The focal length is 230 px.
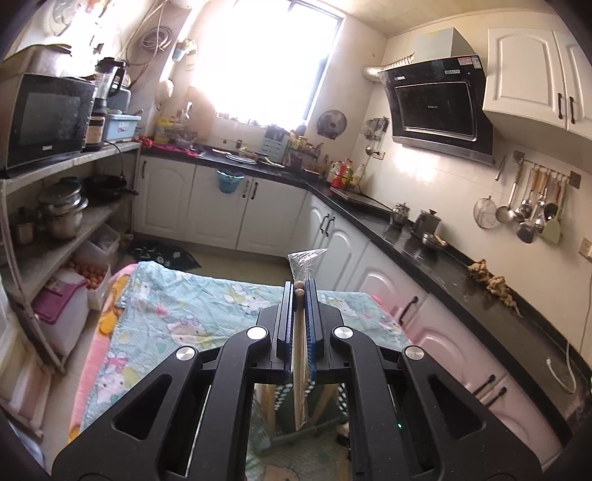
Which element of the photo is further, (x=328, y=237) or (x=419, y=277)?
(x=328, y=237)

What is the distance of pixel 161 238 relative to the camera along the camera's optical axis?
4.983 feet

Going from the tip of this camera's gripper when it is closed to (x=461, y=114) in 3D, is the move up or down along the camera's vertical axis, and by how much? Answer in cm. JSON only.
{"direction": "up", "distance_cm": 70.1}

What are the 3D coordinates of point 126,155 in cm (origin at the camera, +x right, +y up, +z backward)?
(-113.4, 53.5, -115.4)

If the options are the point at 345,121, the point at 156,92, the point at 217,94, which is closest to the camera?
the point at 156,92

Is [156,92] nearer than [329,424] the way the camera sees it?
No

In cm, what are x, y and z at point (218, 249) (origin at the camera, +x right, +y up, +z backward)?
(-59.6, -11.1, -170.7)

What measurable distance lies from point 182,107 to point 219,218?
1081 mm

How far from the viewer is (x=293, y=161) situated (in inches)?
78.82

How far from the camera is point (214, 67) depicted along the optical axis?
5.188 feet

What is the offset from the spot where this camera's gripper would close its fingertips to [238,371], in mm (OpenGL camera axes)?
(-17, -6, 73)

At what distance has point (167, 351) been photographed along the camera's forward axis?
1.098 feet

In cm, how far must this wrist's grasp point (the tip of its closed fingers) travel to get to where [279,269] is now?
168.6

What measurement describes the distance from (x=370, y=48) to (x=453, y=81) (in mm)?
1559

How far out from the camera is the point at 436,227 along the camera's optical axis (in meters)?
1.13

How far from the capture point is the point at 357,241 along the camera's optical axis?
1058 mm

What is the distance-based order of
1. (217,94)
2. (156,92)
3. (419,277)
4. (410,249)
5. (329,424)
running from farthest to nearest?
1. (217,94)
2. (156,92)
3. (410,249)
4. (419,277)
5. (329,424)

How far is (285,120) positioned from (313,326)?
222.0 cm

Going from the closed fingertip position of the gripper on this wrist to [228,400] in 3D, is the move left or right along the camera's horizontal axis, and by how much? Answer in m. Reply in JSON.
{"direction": "left", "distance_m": 0.017}

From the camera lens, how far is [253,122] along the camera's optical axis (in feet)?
6.16

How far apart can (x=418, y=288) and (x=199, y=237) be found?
4.854 feet

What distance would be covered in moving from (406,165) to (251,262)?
55.62 inches

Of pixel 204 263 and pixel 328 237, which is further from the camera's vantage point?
pixel 204 263

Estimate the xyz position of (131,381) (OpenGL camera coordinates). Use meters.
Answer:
(-0.269, -0.239, -0.242)

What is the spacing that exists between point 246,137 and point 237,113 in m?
0.26

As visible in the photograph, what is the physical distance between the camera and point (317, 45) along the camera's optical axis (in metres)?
1.73

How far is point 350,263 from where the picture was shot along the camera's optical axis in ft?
3.56
